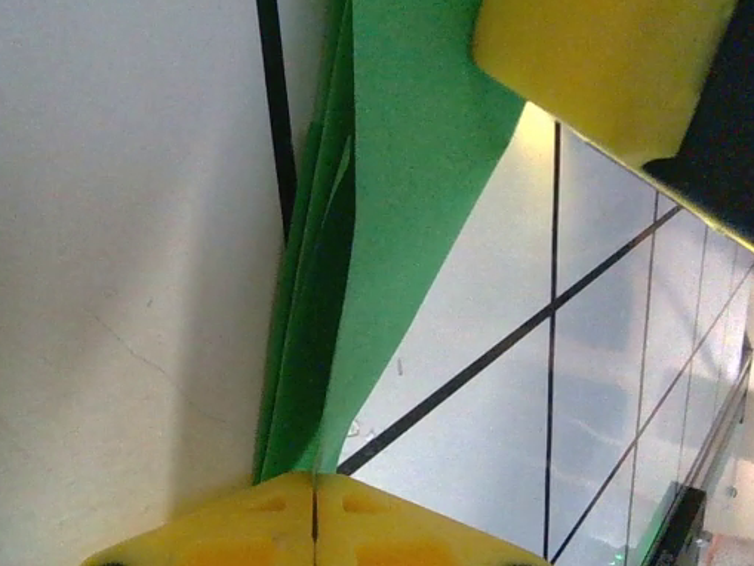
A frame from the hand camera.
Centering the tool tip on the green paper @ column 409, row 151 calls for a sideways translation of 0.6 inches right.
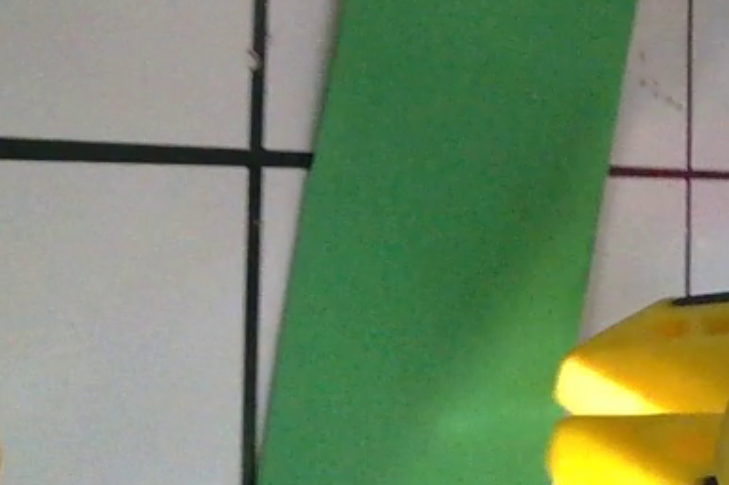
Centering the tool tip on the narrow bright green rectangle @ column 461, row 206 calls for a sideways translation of 1.2 inches right.
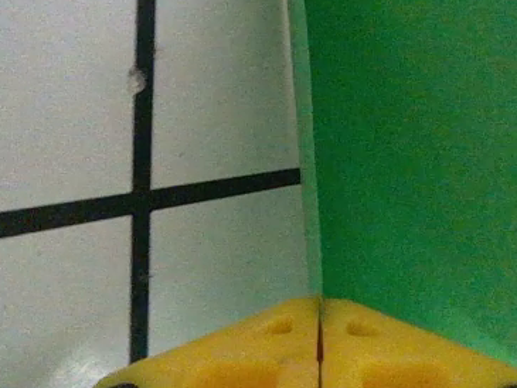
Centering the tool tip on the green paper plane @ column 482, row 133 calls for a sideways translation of 1.3 inches right.
